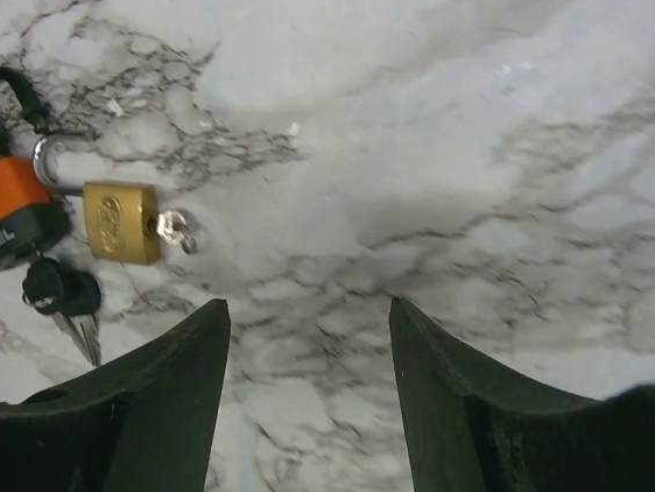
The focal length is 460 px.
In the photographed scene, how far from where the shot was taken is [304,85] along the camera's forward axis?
0.597ft

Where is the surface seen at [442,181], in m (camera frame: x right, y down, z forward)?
(0.044, -0.025, 0.176)

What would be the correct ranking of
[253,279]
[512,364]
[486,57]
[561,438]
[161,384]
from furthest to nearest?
1. [253,279]
2. [512,364]
3. [486,57]
4. [161,384]
5. [561,438]

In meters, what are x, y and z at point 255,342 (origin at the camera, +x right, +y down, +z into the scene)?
(-0.034, 0.045, 0.214)

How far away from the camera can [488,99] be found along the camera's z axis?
166mm

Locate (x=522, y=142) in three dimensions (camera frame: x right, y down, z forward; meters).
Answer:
(0.071, -0.038, 0.166)

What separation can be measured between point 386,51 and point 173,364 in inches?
5.32

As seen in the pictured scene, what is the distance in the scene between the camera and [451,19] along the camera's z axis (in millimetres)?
163

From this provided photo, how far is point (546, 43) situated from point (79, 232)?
22.0 cm

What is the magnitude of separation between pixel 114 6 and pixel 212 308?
14.6 cm

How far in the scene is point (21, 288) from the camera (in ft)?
0.805

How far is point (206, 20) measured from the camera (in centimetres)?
18.6

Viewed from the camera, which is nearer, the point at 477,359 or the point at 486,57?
the point at 477,359

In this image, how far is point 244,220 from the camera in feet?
0.662

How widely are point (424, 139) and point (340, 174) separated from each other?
36 millimetres

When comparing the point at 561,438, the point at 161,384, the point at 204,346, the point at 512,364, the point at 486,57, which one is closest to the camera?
the point at 561,438

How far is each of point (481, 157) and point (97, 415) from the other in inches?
5.94

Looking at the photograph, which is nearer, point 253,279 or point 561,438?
point 561,438

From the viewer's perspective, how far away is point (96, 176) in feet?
0.711

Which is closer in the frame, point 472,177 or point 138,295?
point 472,177

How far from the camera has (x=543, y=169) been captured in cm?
16.6

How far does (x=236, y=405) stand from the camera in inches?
8.88

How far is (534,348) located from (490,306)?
24 millimetres
